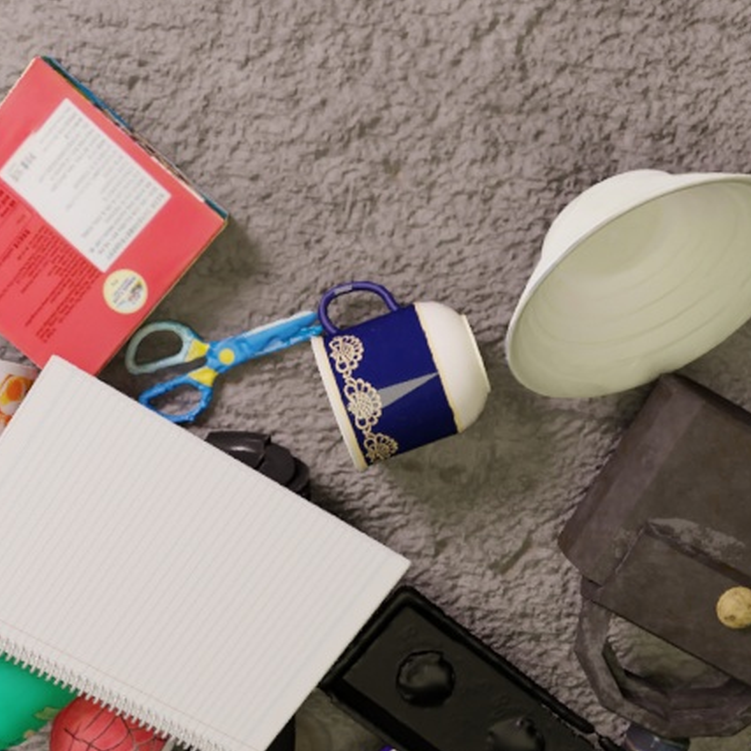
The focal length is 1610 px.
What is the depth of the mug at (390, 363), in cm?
96.7
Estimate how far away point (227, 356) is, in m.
0.994
